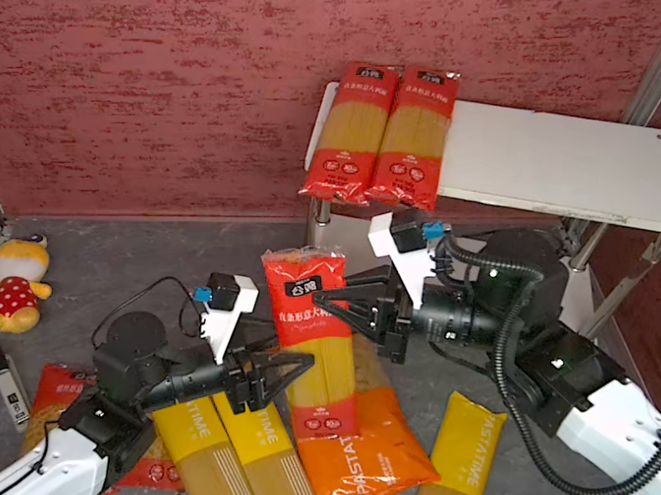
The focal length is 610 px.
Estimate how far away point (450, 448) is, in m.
0.93
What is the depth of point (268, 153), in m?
1.13
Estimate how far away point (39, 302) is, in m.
1.06
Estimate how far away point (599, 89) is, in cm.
103.7
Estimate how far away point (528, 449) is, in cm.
51.1
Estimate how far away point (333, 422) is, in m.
0.75
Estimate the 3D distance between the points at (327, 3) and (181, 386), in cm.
61.5
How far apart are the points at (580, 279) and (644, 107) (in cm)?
30.9
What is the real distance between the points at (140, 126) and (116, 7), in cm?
21.6
